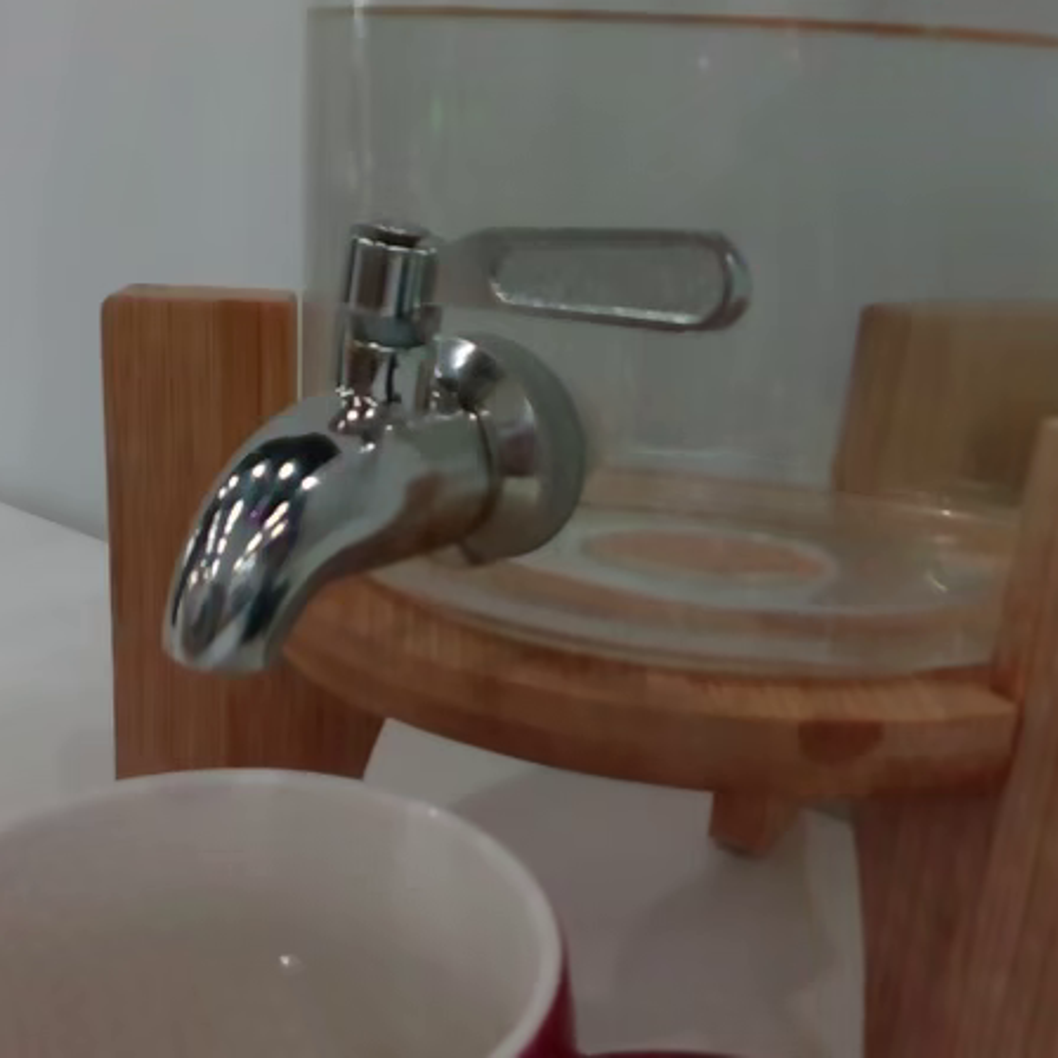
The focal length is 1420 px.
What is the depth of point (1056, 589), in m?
0.20
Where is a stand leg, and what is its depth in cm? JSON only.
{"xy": [199, 362], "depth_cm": 25.7}
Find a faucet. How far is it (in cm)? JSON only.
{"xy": [445, 442], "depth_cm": 19.3}
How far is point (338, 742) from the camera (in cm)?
27.3
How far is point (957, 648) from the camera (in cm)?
21.4
